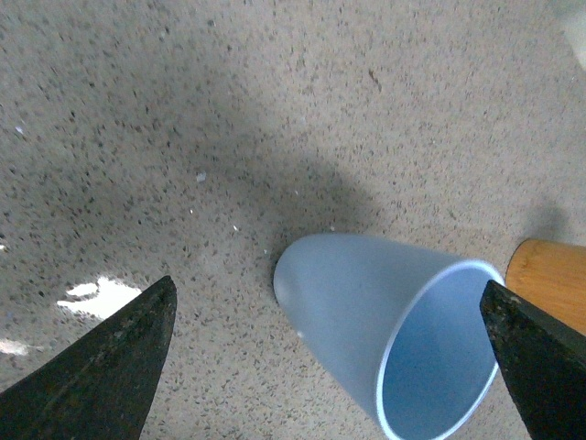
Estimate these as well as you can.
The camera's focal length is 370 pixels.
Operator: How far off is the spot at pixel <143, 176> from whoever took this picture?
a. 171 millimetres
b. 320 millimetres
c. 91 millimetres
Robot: a.
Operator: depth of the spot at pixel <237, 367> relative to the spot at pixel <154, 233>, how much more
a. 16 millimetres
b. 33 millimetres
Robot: b.
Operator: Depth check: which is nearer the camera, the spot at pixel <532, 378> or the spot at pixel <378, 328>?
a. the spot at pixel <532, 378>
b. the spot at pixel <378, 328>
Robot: a.
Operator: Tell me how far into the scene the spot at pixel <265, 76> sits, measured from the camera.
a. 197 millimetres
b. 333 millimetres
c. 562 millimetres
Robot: a.
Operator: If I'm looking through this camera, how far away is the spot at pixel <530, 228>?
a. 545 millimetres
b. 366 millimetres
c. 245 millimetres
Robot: b.
